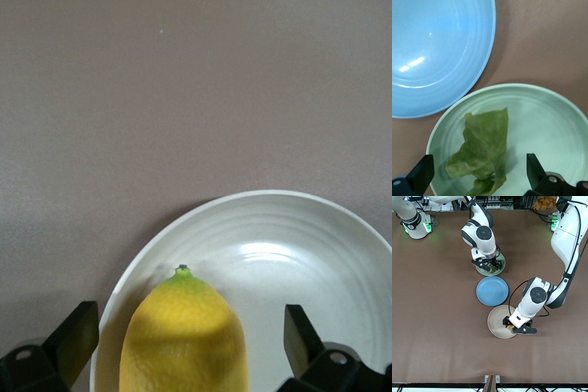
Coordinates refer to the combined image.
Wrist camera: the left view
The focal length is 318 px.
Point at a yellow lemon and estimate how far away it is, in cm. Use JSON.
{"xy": [185, 342], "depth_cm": 13.4}
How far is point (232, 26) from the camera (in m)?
0.21
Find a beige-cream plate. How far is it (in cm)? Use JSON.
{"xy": [324, 261], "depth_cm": 19.9}
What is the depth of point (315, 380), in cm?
8.9
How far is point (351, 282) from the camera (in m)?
0.20
